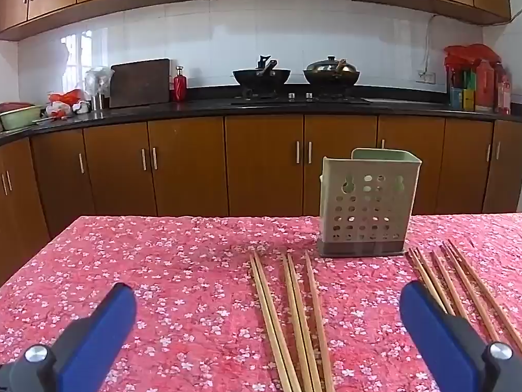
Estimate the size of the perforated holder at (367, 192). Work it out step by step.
Actual size ≈ 15.7 cm
Edges: (367, 256), (372, 148)
Apparent size = √((372 − 367)² + (256 − 148)²) = 108 px
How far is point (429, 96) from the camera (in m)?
2.03
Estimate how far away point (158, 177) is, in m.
1.55
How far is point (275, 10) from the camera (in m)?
1.82
